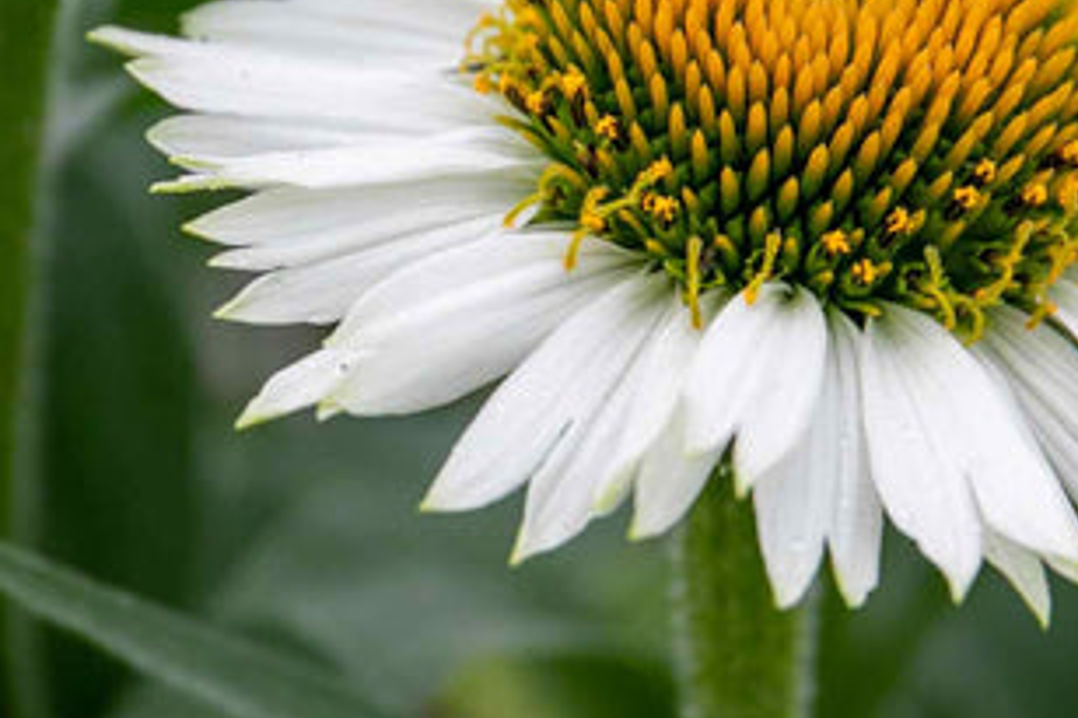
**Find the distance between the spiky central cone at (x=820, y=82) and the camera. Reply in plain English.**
The spiky central cone at (x=820, y=82) is at a depth of 22.0 centimetres.

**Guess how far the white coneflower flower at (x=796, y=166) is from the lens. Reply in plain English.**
The distance between the lens and the white coneflower flower at (x=796, y=166) is 21.9 centimetres.

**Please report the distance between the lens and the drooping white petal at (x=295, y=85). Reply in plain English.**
The drooping white petal at (x=295, y=85) sits 22.3 centimetres from the camera.

